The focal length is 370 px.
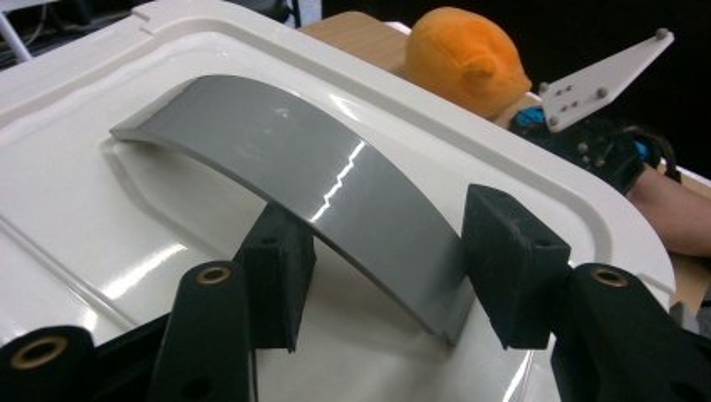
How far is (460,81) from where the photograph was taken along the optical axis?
382 mm

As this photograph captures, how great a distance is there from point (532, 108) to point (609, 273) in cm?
42.8

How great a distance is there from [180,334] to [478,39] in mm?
399

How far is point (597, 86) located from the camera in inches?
9.85

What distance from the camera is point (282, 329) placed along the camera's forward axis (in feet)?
0.24

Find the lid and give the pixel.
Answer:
[99,218]

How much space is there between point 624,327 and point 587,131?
0.816 ft

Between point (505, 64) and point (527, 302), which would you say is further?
point (505, 64)

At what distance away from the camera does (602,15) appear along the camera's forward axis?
31.35 inches

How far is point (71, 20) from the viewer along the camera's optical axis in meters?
1.66

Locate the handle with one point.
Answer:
(319, 183)

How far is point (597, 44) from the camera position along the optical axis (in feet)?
2.72

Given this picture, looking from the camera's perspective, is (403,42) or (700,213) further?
(403,42)

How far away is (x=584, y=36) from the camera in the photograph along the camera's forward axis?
84.3 centimetres

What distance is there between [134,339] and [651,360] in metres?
0.08

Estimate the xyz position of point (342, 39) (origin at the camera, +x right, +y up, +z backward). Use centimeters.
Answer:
(-2.0, 25.5, -57.0)

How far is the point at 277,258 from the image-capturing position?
7.1 centimetres

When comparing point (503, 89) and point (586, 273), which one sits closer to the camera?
point (586, 273)

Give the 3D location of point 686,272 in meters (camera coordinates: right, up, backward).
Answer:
(0.292, -0.063, -0.319)
